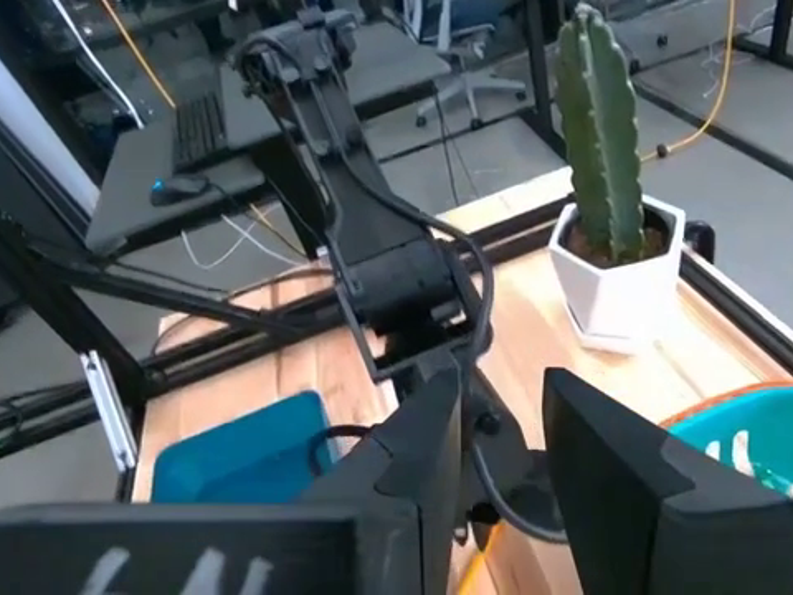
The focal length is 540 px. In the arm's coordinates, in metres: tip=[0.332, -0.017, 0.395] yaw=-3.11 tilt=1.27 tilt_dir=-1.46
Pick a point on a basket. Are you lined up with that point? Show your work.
Basket: pixel (778, 432)
Where the gripper would land if lowered straight down: below the picture
Error right in the picture ≈ 0.192 m
Error up in the picture ≈ 0.214 m
Picture right, in the arm's axes = (cos(yaw), sin(yaw)) = (cos(-3.11), sin(-3.11)) = (-1.000, -0.032)
Picture up, in the arm's axes = (-sin(yaw), cos(yaw)) = (0.032, -1.000)
Move = error right × picture right + error up × picture up = 0.192 × (-1.000, -0.032) + 0.214 × (0.032, -1.000) = (-0.185, -0.220) m
Goal = tip + move = (0.332, -0.017) + (-0.185, -0.220) = (0.147, -0.237) m
Length of the move = √((-0.185)² + (-0.220)²) = 0.287 m
Lined up (within 0.02 m)? 0.287 ≥ 0.02, so no
